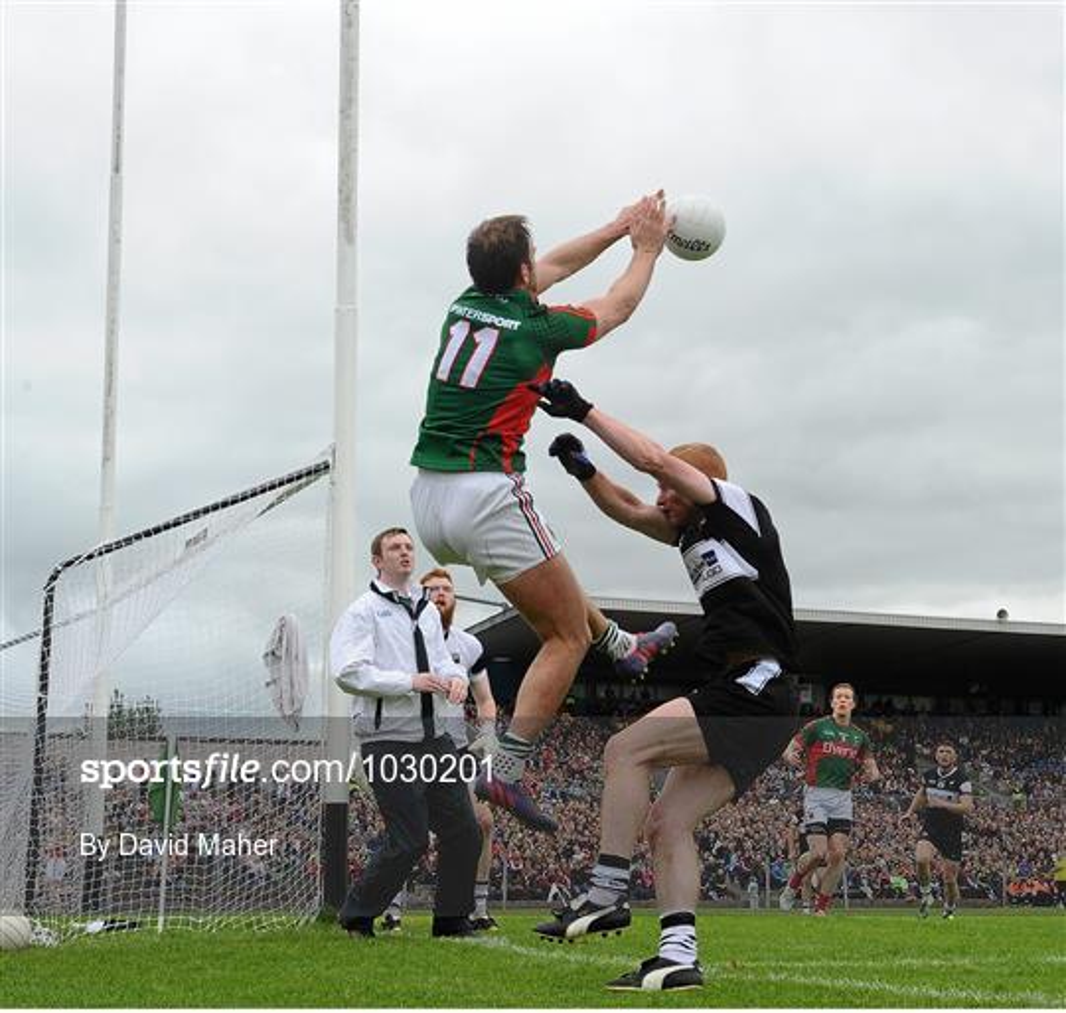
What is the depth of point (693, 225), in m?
7.438
